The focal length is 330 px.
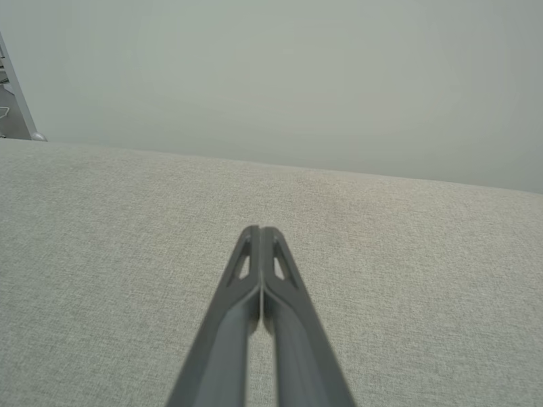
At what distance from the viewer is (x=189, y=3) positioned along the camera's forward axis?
51.0 centimetres

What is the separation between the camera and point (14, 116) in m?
1.36

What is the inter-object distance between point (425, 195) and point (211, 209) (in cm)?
24.0

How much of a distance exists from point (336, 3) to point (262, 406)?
1.638 feet

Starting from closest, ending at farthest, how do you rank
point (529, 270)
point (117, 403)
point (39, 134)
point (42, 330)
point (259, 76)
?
point (117, 403), point (42, 330), point (529, 270), point (259, 76), point (39, 134)

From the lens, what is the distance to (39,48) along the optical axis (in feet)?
1.99

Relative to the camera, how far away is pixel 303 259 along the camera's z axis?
28.1cm

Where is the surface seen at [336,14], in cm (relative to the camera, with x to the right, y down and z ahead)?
(9.3, -27.1, 48.0)

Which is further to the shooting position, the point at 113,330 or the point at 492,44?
the point at 492,44

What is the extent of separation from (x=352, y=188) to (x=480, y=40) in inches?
11.46

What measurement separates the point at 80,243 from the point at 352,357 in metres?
0.24

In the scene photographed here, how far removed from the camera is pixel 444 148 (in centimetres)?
55.9

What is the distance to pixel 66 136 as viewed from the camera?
71.7 centimetres

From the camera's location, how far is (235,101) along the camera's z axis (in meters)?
0.59

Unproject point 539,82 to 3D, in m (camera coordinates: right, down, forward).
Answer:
(0.374, -0.169, 0.476)

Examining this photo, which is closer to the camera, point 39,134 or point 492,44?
point 492,44

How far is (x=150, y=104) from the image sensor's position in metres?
0.63

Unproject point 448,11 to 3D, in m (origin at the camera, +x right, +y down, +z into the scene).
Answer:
(0.236, -0.256, 0.451)

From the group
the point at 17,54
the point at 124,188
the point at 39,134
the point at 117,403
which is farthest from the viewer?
the point at 39,134

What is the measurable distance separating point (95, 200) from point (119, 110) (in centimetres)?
39.0

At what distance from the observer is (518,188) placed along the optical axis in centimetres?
57.0

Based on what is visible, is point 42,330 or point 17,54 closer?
point 42,330

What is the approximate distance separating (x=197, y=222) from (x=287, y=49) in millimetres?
348
